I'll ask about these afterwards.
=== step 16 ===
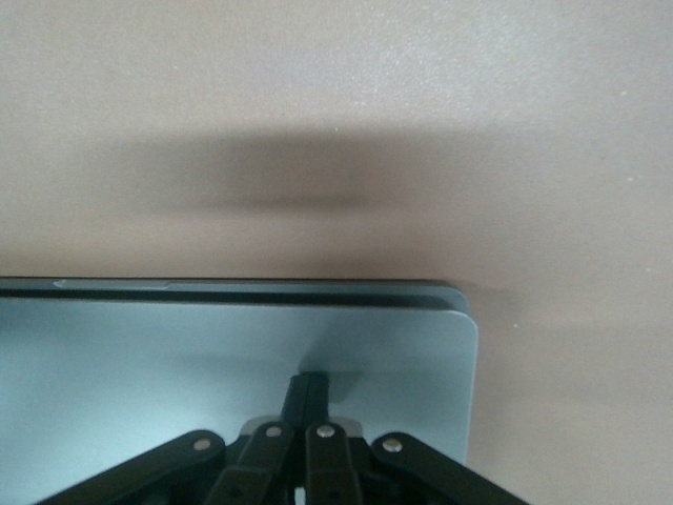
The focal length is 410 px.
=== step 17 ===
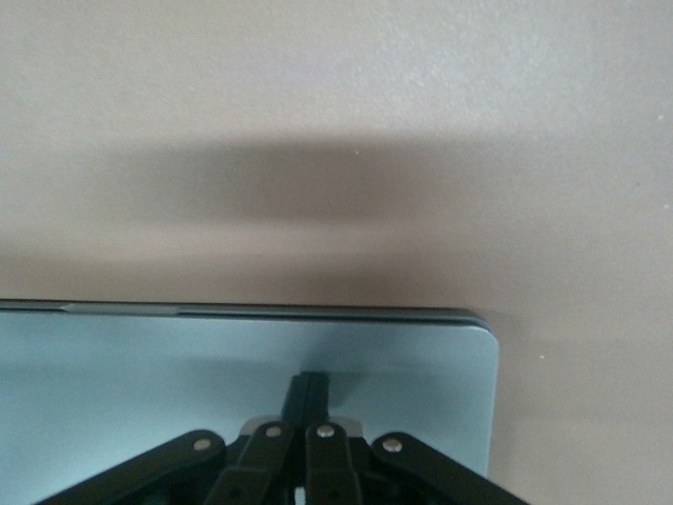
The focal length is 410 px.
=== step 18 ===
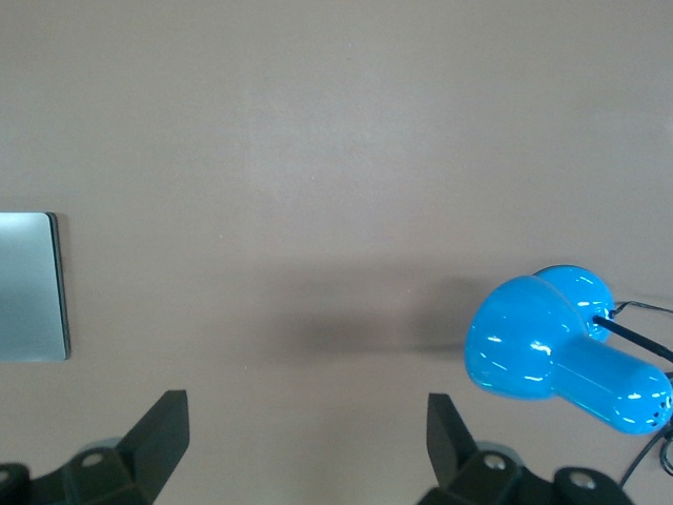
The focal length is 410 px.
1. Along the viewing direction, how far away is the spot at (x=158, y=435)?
123 mm
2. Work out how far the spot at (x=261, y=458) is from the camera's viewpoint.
602 mm
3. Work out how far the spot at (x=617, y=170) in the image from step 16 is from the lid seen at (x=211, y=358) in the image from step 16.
172 mm
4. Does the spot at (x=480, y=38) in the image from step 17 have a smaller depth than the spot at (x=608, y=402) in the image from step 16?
yes
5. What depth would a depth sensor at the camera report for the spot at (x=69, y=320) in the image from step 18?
576 mm
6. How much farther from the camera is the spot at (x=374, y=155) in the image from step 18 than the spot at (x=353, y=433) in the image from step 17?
378 mm
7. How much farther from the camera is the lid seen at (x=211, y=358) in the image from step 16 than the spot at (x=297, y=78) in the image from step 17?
23 mm
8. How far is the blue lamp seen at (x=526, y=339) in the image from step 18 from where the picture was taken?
331 mm
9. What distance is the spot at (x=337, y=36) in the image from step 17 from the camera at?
138 mm
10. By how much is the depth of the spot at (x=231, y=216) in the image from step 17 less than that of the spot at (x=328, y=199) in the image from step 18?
387 mm
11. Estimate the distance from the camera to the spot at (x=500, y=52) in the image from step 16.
140 mm
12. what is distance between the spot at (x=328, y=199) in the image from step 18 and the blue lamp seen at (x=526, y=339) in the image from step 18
308 mm
